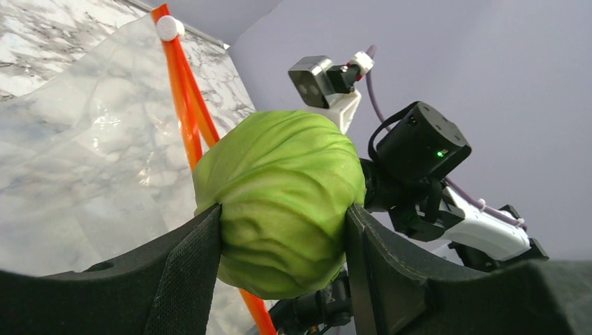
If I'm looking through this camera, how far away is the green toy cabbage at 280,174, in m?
0.128
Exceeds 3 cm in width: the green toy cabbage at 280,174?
Yep.
